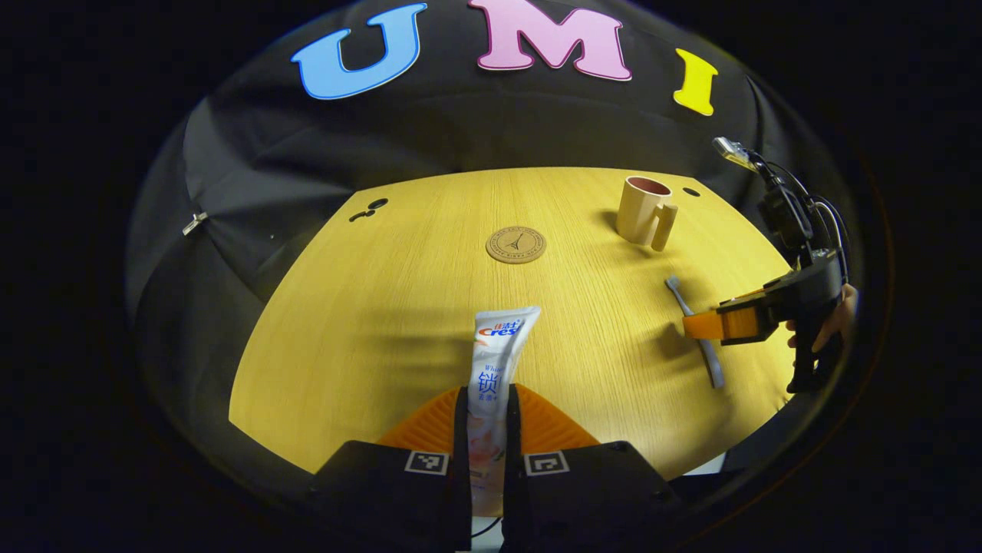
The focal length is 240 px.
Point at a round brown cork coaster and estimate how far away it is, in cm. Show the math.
Location: (515, 244)
Edge pixels: (486, 245), (546, 245)
Span in the image = 546 - 486 = 60 px
Actual span ≈ 9.2 cm
Distance from the camera = focal length × actual span / span in the image = 240 × 9.2 / 60 = 36.8 cm
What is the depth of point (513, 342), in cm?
14.2
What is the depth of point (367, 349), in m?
0.25
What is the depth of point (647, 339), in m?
0.21
